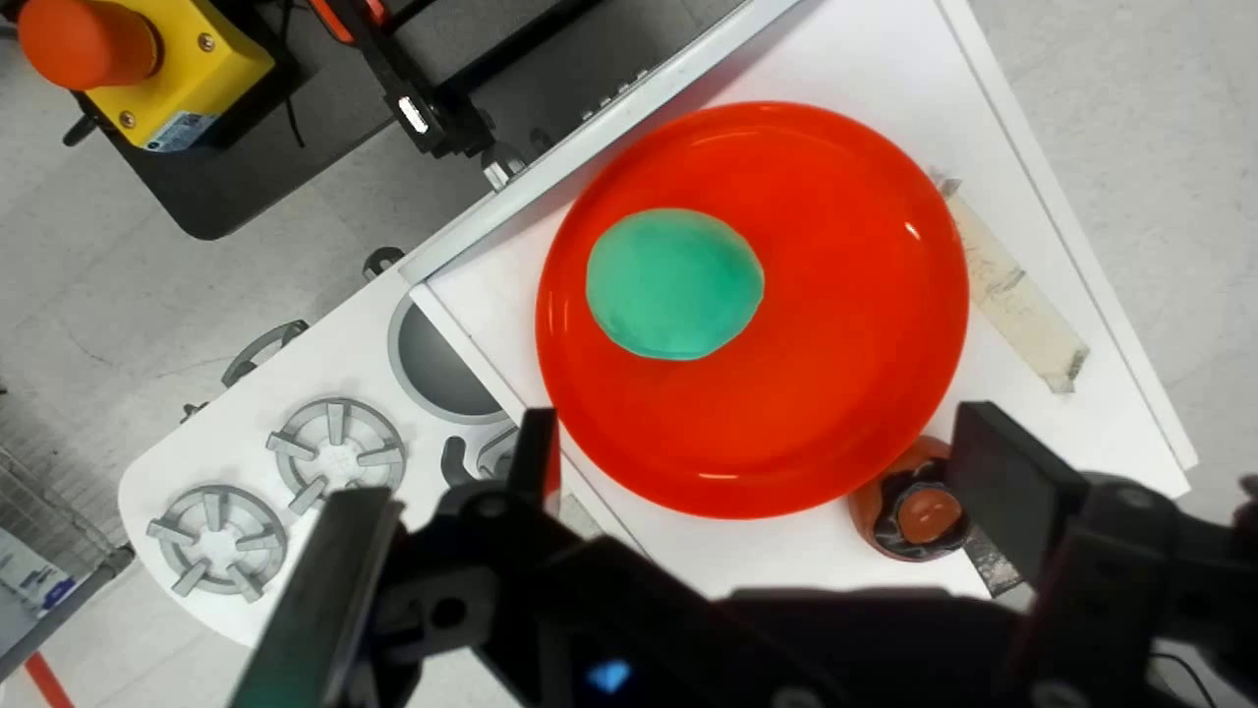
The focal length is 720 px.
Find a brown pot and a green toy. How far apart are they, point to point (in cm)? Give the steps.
Brown pot: pixel (923, 516), depth ≈ 32.9 cm
Green toy: pixel (674, 284), depth ≈ 26.1 cm
Gap across the image ≈ 15.4 cm
Depth gap = 32.9 − 26.1 = 6.8 cm
Straight-line distance = √(gap across the image² + depth gap²) = √(15.4² + 6.8²) = 16.8 cm
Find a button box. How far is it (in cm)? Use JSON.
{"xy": [230, 75], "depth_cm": 34.3}
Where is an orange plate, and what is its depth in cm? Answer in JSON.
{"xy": [834, 393], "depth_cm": 33.1}
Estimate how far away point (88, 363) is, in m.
1.197
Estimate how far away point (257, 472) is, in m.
0.758
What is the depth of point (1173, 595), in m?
0.095
